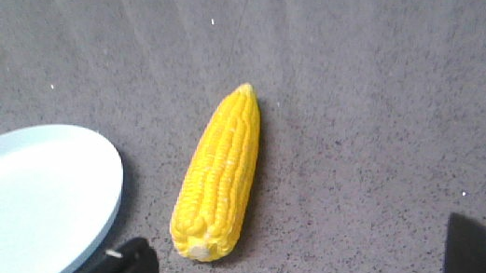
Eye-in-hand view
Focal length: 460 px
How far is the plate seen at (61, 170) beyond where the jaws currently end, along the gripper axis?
272 millimeters more.

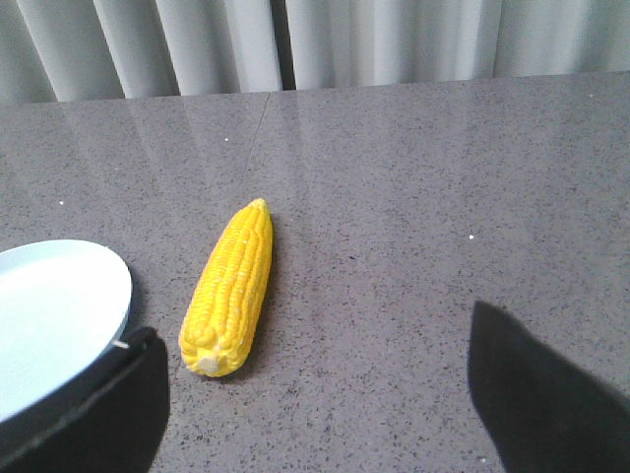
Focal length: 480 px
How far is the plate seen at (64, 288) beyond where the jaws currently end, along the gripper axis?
269 millimeters more.

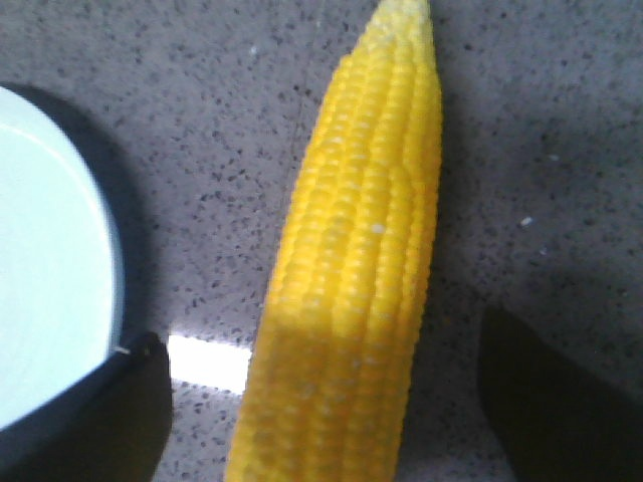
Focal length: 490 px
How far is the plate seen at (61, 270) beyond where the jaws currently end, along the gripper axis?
80 millimeters more.

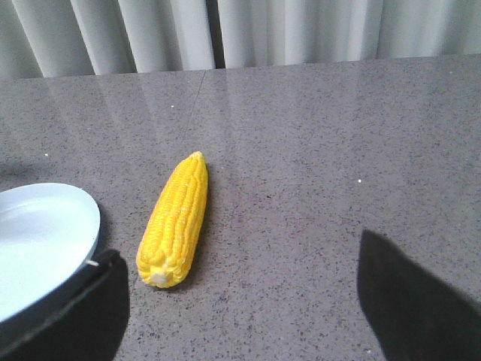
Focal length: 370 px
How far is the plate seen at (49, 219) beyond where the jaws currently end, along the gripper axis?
269 millimeters more.

